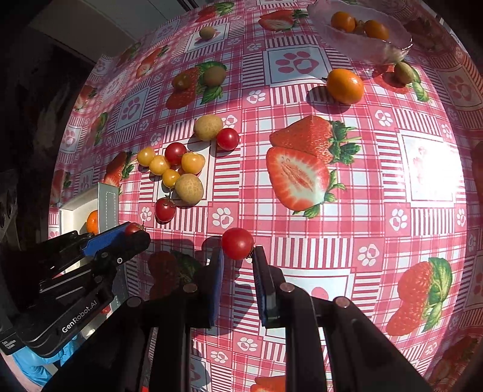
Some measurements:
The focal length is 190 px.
(1) When pixel columns are numbered from the left, which object has the smaller column index, the cherry tomato seen at [237, 241] or the bigger orange fruit seen at [344, 85]?
Solution: The cherry tomato.
(2) Which would survive longer if the image were gradually cropped from the right: the cherry tomato seen at [237, 241] or the bigger orange fruit seen at [344, 85]?
Solution: The cherry tomato.
